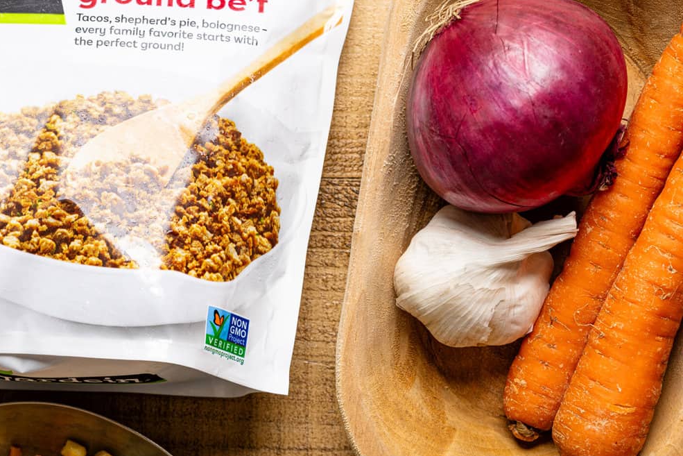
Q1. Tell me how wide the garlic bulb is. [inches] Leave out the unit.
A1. 2.3

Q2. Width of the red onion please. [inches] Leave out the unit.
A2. 3.5

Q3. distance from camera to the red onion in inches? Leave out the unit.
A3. 23.4

